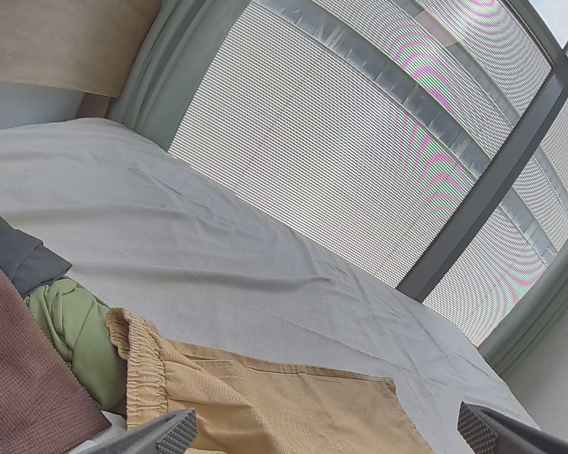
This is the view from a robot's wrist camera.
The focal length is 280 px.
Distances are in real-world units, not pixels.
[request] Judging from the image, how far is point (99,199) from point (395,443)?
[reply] 62.4cm
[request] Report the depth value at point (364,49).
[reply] 98.1cm
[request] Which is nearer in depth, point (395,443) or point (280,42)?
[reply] point (395,443)
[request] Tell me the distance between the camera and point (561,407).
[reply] 84.1cm
